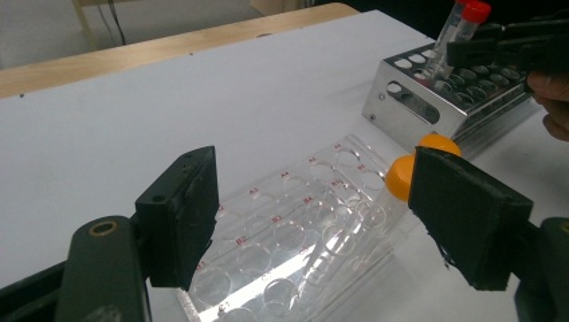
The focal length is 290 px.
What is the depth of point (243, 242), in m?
0.159
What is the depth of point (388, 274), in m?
0.227
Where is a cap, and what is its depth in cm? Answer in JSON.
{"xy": [400, 173], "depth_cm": 13.3}
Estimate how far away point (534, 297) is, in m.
0.061
